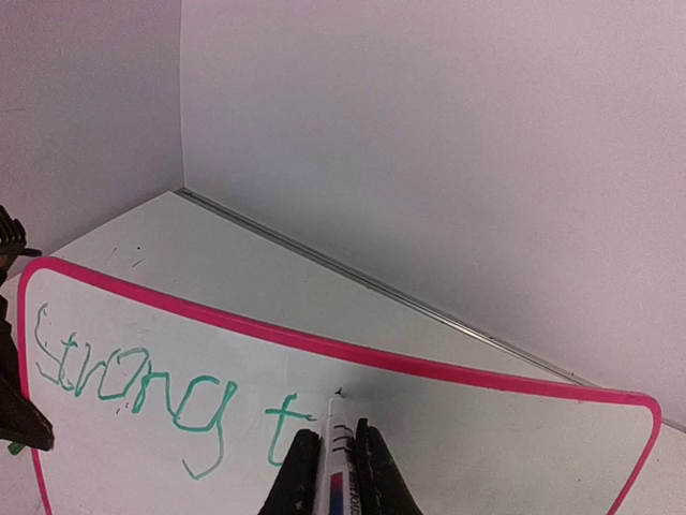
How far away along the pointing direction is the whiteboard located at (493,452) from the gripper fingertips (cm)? 3.0 cm
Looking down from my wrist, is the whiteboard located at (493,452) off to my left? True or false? False
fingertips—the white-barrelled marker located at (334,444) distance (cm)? 1.3 cm
